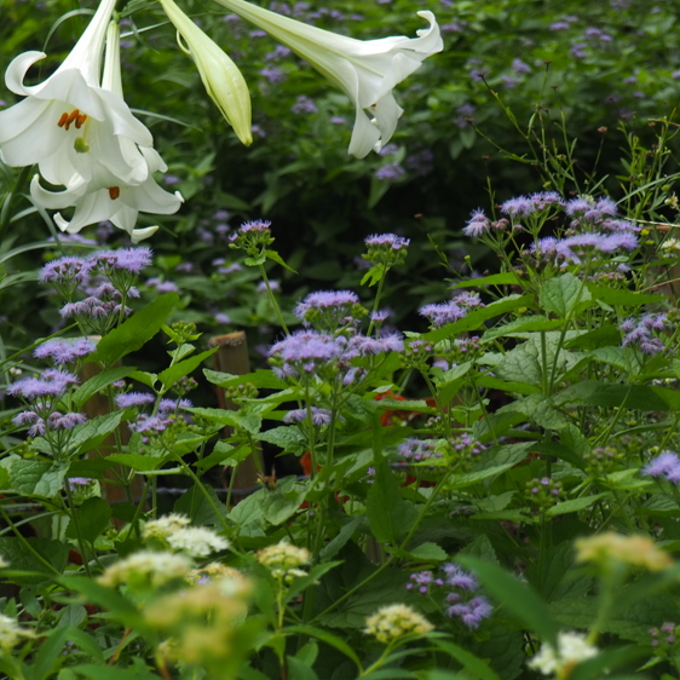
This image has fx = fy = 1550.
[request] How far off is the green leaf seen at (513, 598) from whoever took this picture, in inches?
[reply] 35 inches.
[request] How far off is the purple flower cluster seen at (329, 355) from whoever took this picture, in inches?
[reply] 46 inches.
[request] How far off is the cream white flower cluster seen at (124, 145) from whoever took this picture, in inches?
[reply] 53 inches.
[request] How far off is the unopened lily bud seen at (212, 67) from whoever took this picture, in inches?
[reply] 53 inches.
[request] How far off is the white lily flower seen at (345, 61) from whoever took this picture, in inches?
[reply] 55 inches.
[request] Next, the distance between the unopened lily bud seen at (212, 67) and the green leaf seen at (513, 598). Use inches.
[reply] 24 inches.
